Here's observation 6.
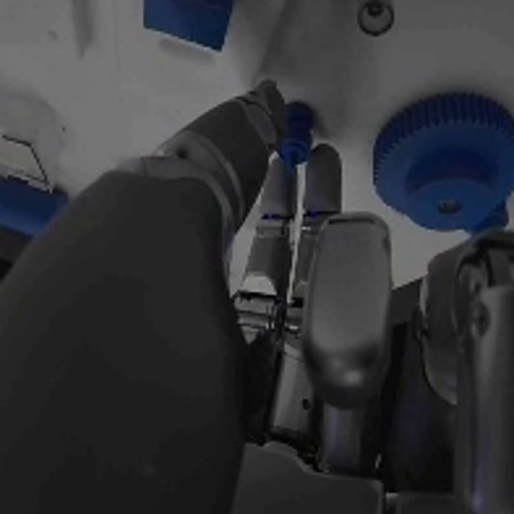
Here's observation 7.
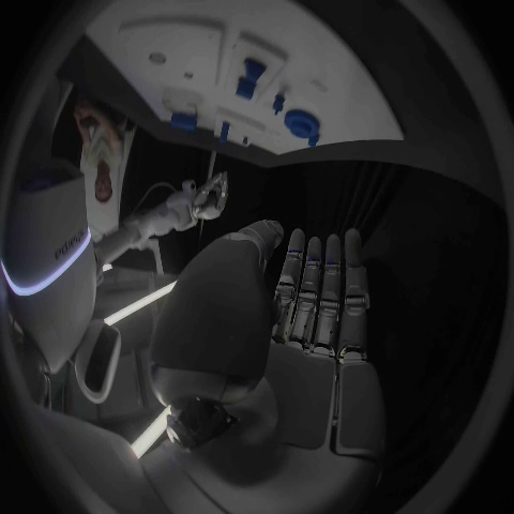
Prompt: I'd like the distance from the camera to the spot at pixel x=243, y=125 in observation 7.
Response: Looks like 273 mm.

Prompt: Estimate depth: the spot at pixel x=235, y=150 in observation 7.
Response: About 571 mm from the camera.

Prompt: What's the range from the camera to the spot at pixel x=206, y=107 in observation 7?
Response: Estimated at 239 mm.

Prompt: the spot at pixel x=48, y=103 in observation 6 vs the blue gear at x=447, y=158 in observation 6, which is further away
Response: The spot at pixel x=48, y=103 in observation 6, I'd say.

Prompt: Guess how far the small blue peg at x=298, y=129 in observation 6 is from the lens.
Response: I'd say 133 mm.

